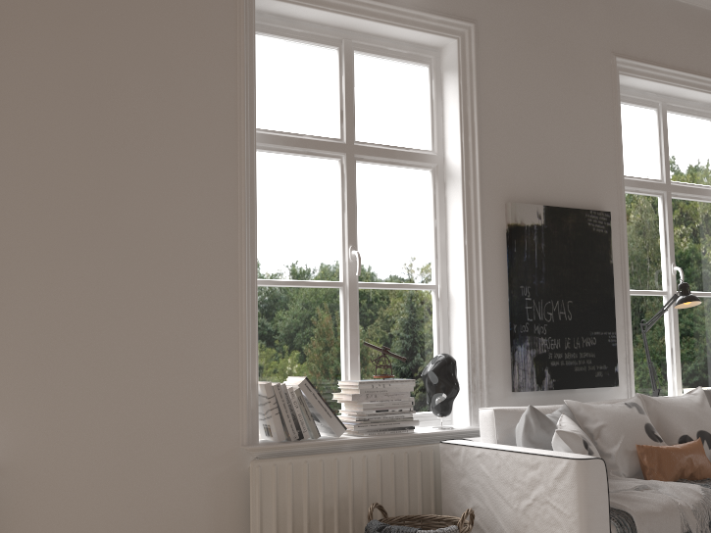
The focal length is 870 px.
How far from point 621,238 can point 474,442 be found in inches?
64.5

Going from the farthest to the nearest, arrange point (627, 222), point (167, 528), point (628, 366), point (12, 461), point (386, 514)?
point (627, 222) → point (628, 366) → point (386, 514) → point (167, 528) → point (12, 461)

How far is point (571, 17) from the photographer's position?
14.9 ft

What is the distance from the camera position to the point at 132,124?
3309mm

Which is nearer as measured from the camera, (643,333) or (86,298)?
(86,298)

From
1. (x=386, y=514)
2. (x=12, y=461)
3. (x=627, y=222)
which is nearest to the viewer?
(x=12, y=461)

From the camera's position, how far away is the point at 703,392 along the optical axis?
4.16 metres

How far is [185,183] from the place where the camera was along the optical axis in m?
3.39

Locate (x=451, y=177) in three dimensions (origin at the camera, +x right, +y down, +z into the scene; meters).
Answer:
(0.46, -0.43, 4.19)

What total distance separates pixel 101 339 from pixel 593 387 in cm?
243

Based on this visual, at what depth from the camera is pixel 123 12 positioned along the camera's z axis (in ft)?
10.9

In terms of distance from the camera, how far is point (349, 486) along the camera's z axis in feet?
11.6

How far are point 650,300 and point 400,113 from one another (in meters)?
1.91

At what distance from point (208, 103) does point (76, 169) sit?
59cm

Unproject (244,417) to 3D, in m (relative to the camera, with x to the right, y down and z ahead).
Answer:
(-0.43, 0.59, 3.41)

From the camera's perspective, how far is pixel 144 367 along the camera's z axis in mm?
3242

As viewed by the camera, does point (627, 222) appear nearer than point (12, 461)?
No

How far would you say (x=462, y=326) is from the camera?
13.4ft

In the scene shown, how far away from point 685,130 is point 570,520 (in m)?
3.12

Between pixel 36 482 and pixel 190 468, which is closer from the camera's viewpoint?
pixel 36 482

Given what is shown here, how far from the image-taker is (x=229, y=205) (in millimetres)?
3476

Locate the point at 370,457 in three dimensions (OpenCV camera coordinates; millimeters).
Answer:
(61, 790, 3598)

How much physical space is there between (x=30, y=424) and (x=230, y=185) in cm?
116
